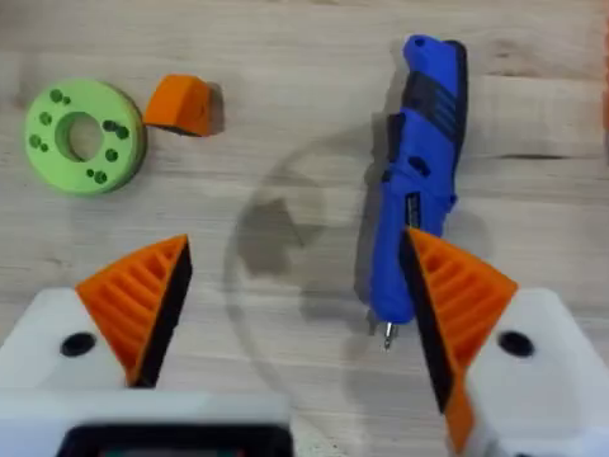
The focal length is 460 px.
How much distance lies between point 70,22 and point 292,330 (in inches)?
11.82

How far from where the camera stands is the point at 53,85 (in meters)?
0.34

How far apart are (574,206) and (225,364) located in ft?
0.99

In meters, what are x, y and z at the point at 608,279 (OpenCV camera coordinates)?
(0.234, 0.040, 0.369)

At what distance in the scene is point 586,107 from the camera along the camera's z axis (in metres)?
0.35

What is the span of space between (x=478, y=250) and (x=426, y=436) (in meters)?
0.16

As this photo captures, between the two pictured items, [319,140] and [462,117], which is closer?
[462,117]

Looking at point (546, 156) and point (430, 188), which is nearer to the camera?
point (430, 188)

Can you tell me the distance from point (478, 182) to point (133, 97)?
27.6 centimetres

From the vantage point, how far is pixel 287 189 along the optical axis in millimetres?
364

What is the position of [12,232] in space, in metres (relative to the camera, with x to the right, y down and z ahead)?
(-0.241, 0.004, 0.372)

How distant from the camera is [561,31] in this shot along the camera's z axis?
0.35m

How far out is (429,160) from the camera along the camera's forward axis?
0.32 meters

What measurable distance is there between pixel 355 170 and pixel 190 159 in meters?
0.13

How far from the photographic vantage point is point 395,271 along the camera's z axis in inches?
12.86

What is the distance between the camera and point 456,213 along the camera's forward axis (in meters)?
0.36

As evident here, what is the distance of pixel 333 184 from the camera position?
14.30 inches

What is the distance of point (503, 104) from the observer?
35.4cm

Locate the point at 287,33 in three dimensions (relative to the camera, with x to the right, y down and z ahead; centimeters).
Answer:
(-1.3, -14.8, 35.0)

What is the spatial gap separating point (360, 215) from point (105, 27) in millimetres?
247
